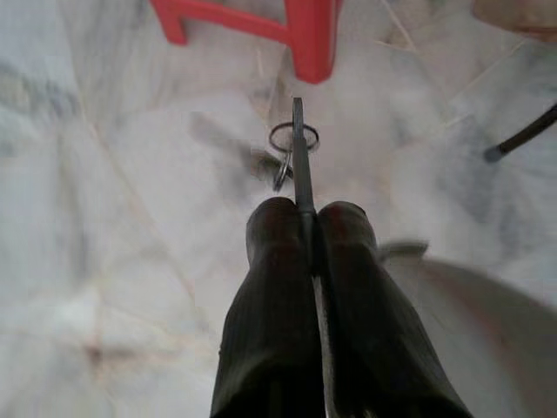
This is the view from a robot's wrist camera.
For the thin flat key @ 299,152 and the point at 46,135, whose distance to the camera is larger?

Looks like the point at 46,135.

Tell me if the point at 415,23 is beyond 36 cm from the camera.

Yes

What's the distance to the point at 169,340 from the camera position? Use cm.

Looks like 71 cm.

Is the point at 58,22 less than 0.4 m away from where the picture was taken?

No

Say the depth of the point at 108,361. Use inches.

Roughly 29 in.

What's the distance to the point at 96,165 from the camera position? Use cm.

The point at 96,165 sits about 72 cm away.

